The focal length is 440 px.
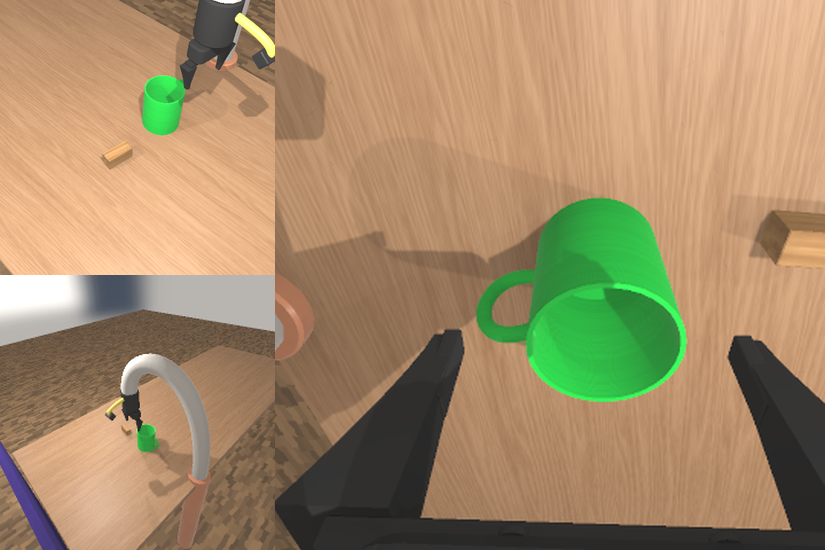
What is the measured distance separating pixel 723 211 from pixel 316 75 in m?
0.273

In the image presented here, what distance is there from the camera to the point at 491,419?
0.435m

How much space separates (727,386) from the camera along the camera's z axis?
396 mm

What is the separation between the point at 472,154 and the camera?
0.287 metres

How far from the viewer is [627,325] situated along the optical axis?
1.010ft

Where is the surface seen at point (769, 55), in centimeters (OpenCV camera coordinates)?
(12.4, -12.4, 24.7)

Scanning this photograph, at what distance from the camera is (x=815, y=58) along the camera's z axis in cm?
24.7

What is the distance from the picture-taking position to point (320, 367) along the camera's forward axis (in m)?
0.404

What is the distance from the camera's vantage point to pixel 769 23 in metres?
0.239

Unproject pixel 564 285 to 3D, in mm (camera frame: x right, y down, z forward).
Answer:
(7, 5, 225)

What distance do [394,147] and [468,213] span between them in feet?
0.207

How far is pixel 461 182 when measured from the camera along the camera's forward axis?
0.298m

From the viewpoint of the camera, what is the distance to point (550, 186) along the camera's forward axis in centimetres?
29.6

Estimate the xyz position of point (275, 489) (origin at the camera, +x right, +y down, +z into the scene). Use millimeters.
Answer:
(-1074, 841, 1726)

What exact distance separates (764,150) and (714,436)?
0.289 meters

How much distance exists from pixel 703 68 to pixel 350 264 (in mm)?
281
